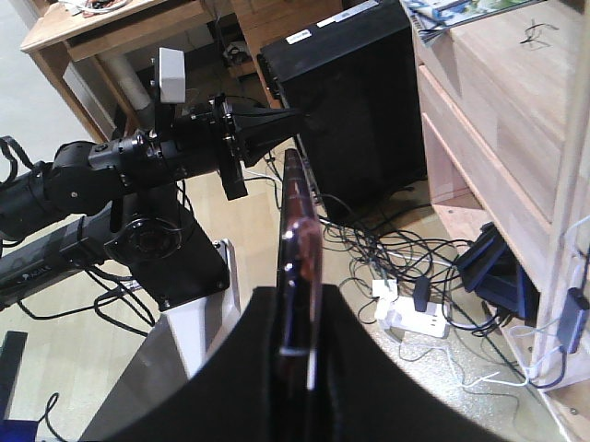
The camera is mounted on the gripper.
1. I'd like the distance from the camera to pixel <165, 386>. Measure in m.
Depth: 0.62 m.
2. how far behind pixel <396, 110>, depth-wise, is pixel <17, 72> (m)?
The gap is 0.54 m.
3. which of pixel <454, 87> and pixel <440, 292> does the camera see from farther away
Pixel <440, 292> is the more distant one.
